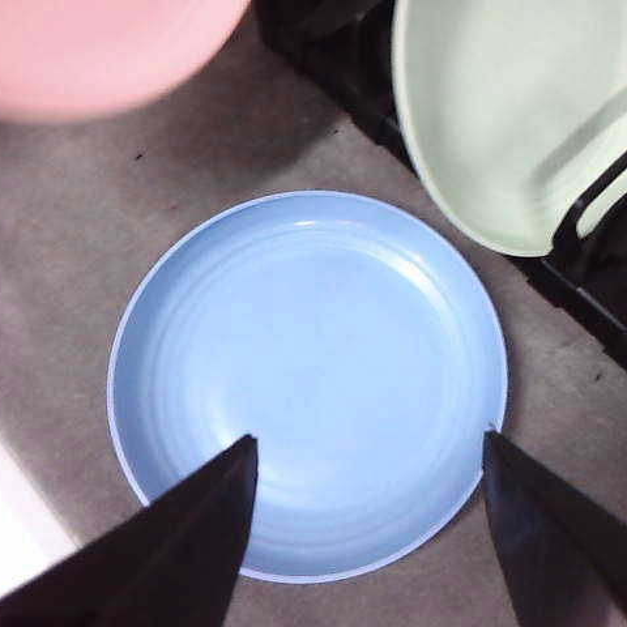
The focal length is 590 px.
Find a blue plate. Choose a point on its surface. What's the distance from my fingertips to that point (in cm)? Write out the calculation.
Where the fingertips would meet: pixel (371, 453), depth ~ 12.3 cm
Blue plate: pixel (311, 378), depth ~ 31.7 cm
Forward = object depth - fingertip depth = 31.7 - 12.3 = 19.4 cm
Right of the fingertips ~ -3.1 cm
Down from the fingertips ~ 0.6 cm
Distance = sqrt(forward**2 + right**2 + down**2) = sqrt(19.4**2 + (-3.1)**2 + 0.6**2) = 19.7 cm
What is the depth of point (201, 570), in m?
0.092
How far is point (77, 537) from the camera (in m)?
0.293
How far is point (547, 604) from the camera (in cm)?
8.7
